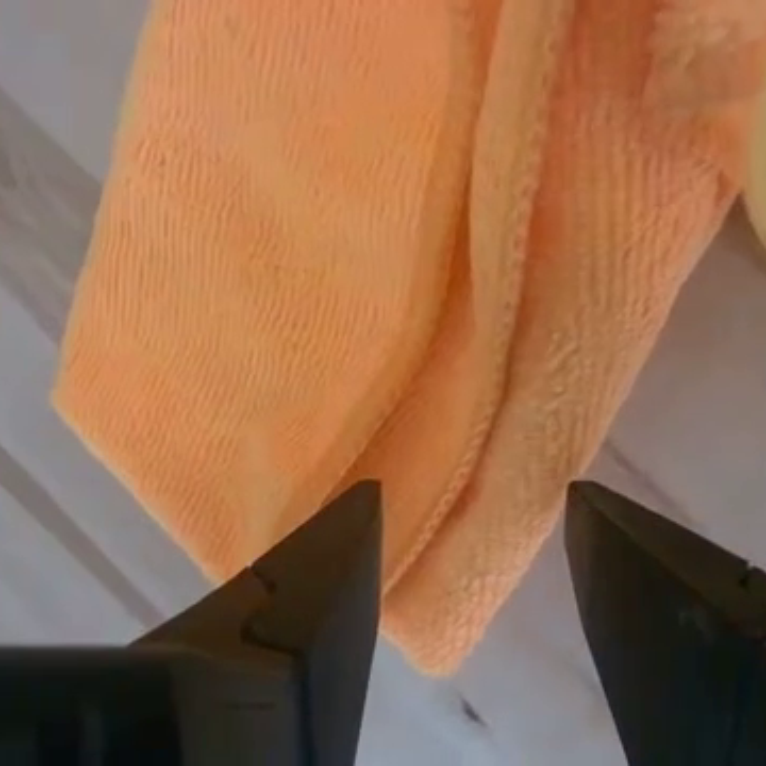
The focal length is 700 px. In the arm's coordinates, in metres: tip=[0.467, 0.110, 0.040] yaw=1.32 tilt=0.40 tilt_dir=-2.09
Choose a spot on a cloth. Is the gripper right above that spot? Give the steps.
Cloth: pixel (460, 479)
Spot straight below the gripper: (495, 479)
Offset right in the picture ≈ -0.006 m
Offset up in the picture ≈ -0.001 m
Picture right, in the arm's axes = (cos(yaw), sin(yaw)) = (cos(1.32), sin(1.32)) = (0.248, 0.969)
Picture up, in the arm's axes = (-sin(yaw), cos(yaw)) = (-0.969, 0.248)
Move = offset right × picture right + offset up × picture up = -0.006 × (0.248, 0.969) + (-0.001) × (-0.969, 0.248) = (-0.001, -0.006) m
Goal = tip + move = (0.467, 0.110) + (-0.001, -0.006) = (0.466, 0.104) m
Distance to move = √((-0.001)² + (-0.006)²) = 0.006 m
Lined up (within 0.02 m)? 0.006 < 0.02, so yes
